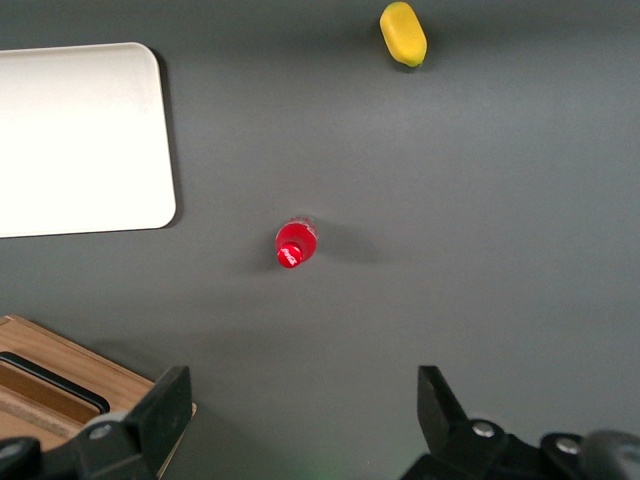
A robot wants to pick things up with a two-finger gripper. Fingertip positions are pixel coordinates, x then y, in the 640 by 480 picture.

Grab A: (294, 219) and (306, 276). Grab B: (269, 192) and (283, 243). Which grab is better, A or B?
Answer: A

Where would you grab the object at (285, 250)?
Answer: [[291, 220], [303, 276]]

